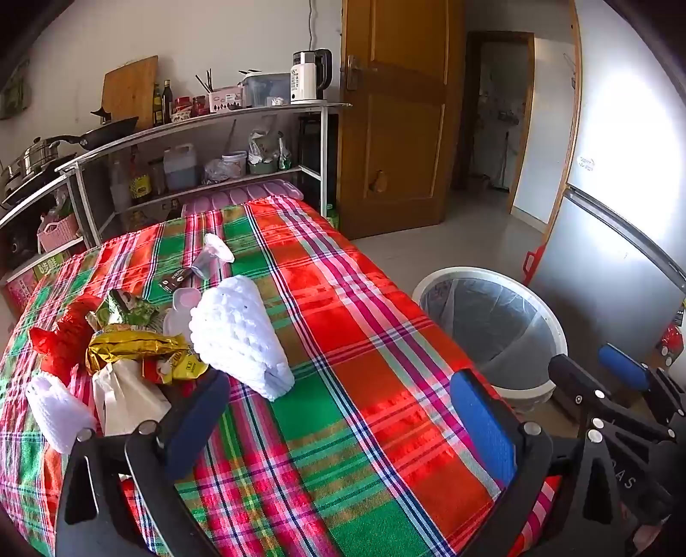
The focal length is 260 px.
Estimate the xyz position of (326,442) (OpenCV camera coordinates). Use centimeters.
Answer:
(-0.8, 9.2, 14.7)

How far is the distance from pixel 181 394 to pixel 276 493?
0.337ft

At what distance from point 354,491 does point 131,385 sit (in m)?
0.159

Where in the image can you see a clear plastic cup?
(209,257)

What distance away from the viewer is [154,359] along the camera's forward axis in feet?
0.528

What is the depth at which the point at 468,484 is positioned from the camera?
11.9 centimetres

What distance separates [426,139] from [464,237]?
26.72 inches

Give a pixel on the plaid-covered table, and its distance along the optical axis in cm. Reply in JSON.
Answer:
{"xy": [352, 342], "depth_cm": 21.4}

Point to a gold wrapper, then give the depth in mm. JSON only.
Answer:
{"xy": [129, 344], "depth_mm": 147}

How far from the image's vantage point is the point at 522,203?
1.955 meters

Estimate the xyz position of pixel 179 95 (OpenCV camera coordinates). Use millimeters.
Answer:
(-765, -959, 813)

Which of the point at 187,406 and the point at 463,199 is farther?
the point at 463,199

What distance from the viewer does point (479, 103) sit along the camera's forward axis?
2162mm

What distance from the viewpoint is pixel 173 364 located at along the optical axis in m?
0.163

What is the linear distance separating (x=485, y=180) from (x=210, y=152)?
117.98 inches

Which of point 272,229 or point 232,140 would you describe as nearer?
point 272,229

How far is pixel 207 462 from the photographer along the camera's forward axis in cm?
12.7

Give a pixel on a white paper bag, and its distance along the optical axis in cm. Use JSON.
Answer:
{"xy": [124, 398], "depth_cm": 12.3}

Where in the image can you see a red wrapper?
(64, 339)

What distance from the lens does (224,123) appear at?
40.98 inches

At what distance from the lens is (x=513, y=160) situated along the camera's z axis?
8.729 feet

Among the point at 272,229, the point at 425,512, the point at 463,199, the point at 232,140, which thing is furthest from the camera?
the point at 463,199

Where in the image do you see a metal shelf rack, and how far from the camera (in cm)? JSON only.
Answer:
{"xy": [323, 150], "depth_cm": 95.1}
